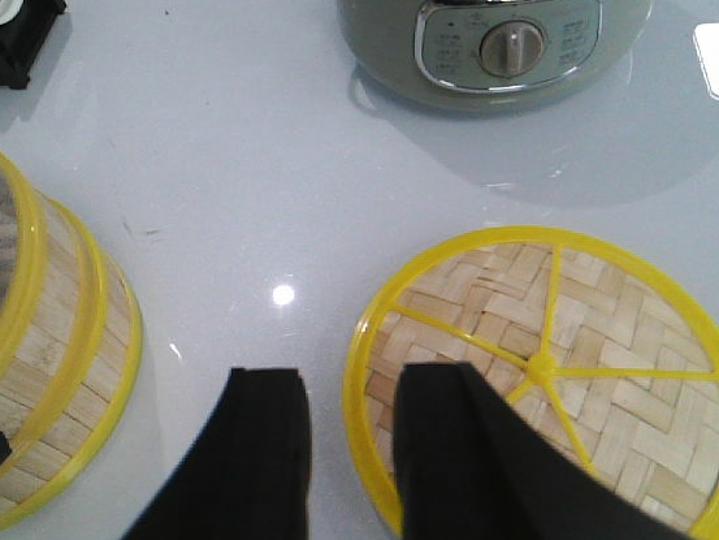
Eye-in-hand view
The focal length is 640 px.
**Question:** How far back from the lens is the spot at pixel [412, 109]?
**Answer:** Approx. 515 mm.

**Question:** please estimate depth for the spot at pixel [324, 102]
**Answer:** Approx. 530 mm.

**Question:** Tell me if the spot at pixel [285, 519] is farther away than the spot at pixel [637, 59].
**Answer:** No.

